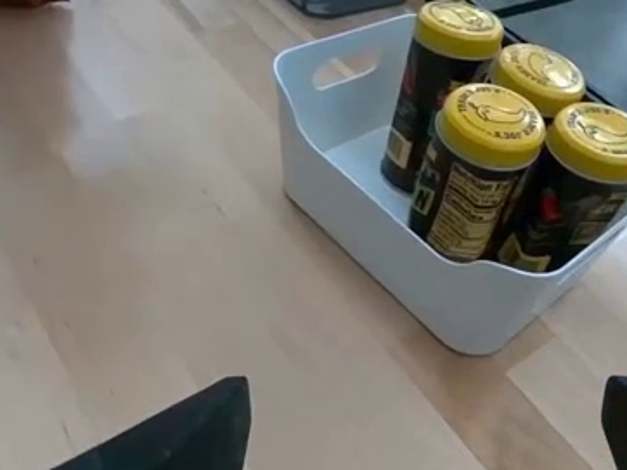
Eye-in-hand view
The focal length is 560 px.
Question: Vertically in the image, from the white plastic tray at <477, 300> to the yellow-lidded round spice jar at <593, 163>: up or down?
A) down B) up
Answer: B)

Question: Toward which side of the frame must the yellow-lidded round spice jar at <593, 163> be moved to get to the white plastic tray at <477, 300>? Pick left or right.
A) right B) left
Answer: B)

